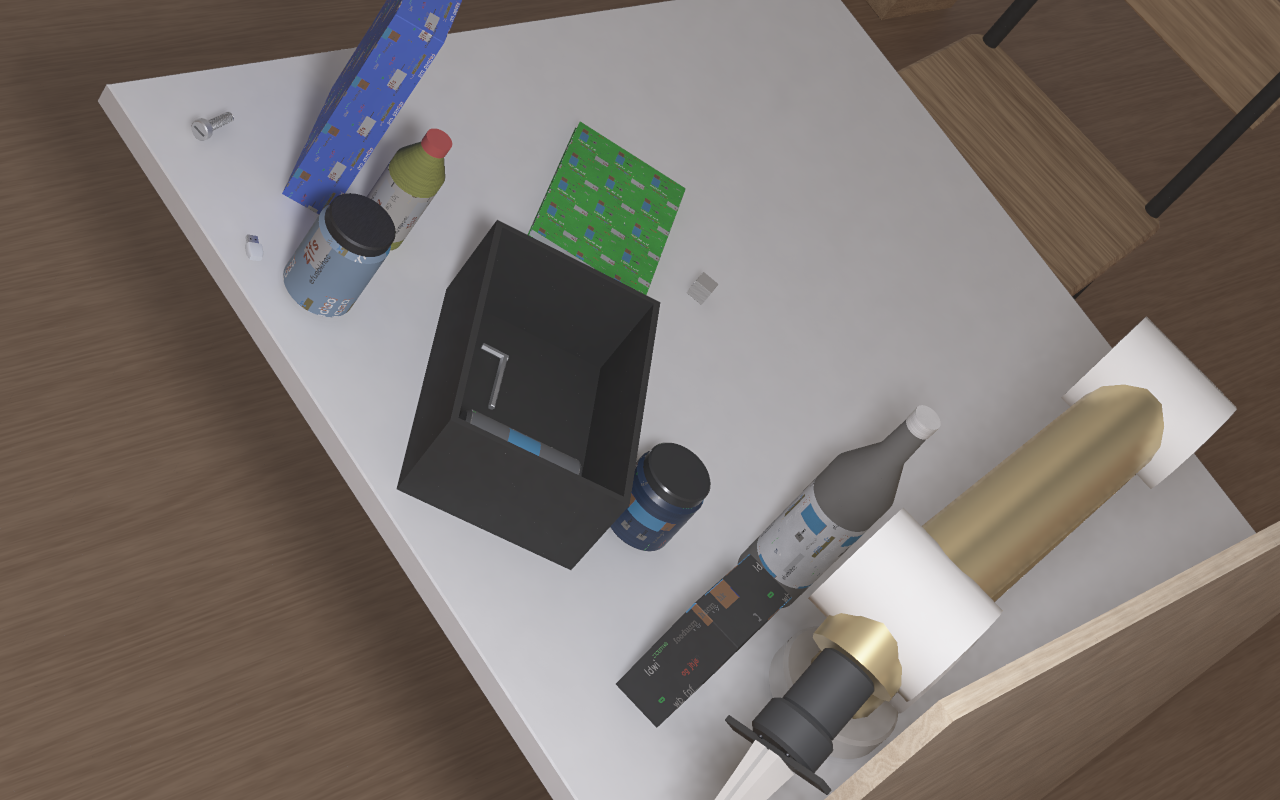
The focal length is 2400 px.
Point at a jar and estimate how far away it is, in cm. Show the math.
Position in the image: (662, 496)
Opposite edges: (633, 546), (688, 449)
Span in the image = sqrt((688 - 633)^2 + (546 - 449)^2) = 112 px
True span: about 11.6 cm
Distance = focal length * true span / span in the image = 2400 * 11.6 / 112 = 248.6 cm
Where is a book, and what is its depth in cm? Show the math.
Position in the image: (608, 209)
Opposite edges: (553, 178), (668, 235)
Span in the image = sqrt((668 - 553)^2 + (235 - 178)^2) = 128 px
True span: about 15.5 cm
Distance = focal length * true span / span in the image = 2400 * 15.5 / 128 = 290.6 cm
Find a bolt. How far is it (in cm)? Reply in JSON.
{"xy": [209, 126], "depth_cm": 253.2}
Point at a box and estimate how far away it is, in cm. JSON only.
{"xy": [369, 97], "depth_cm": 245.2}
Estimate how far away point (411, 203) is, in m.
2.535
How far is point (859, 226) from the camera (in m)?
3.074
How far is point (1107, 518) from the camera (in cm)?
297.2
